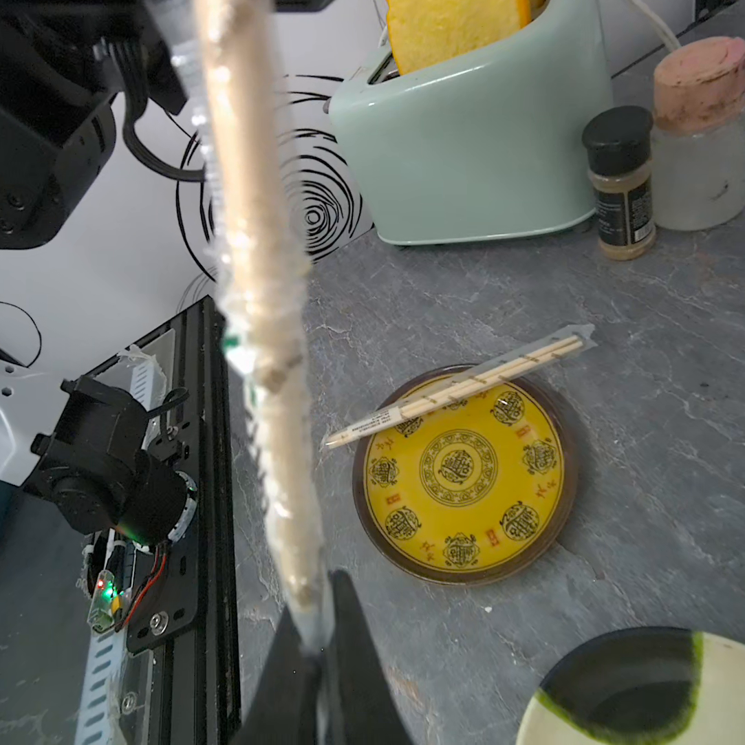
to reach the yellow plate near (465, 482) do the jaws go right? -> Yep.
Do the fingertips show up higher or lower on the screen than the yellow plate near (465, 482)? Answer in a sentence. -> In the 2D image, the fingertips appear lower than the yellow plate near (465, 482).
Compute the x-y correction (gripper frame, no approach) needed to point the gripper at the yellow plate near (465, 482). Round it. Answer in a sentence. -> It's 4 in to the right and 6 in down.
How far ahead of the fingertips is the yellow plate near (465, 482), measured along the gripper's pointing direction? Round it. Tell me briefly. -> Close to 7 in.
